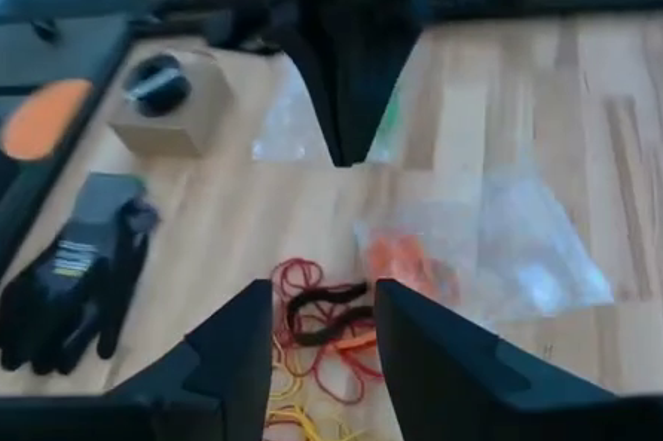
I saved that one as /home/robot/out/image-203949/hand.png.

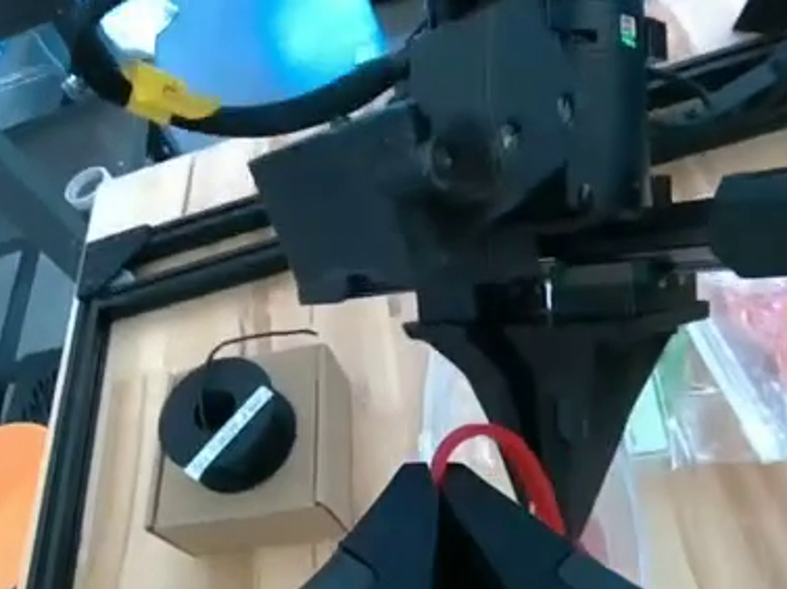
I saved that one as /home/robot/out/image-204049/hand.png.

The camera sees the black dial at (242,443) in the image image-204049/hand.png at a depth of 34cm.
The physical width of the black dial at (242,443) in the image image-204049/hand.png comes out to 7cm.
